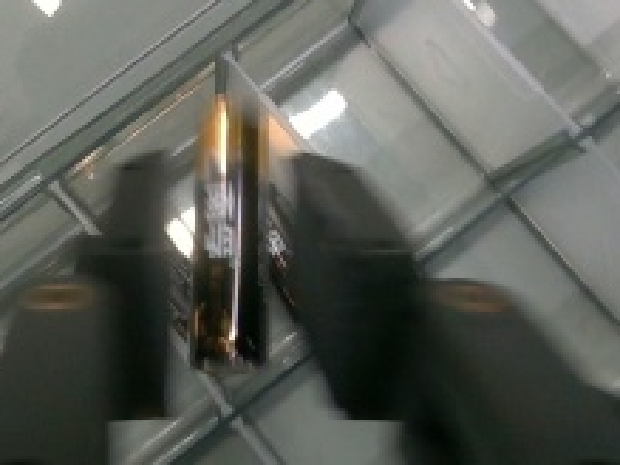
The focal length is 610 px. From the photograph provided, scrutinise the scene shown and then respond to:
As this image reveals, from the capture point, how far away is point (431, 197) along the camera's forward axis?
0.594 ft

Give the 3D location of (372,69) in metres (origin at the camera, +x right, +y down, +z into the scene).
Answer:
(0.017, -0.047, 0.186)

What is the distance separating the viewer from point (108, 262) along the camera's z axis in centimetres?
7.9

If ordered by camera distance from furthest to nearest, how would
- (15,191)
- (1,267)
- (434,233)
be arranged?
(434,233)
(1,267)
(15,191)

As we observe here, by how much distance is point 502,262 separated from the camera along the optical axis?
0.181 m

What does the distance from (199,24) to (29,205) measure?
0.072m

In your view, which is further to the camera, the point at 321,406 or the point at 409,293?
the point at 321,406

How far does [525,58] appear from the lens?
194mm

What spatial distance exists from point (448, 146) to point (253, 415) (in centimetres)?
9.3

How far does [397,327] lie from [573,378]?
0.90 inches

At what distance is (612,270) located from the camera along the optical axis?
16.8 cm

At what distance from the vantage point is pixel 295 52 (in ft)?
0.596

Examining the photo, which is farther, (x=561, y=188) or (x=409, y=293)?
(x=561, y=188)

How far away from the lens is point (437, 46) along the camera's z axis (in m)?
0.164

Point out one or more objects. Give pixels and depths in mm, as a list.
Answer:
- smoky compartment box (499, 177): 179 mm
- glossy black-and-gold battery (225, 242): 106 mm

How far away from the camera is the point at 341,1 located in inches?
7.12

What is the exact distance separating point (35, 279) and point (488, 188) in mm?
129

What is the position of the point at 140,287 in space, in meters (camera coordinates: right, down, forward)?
(-0.023, 0.007, 0.080)
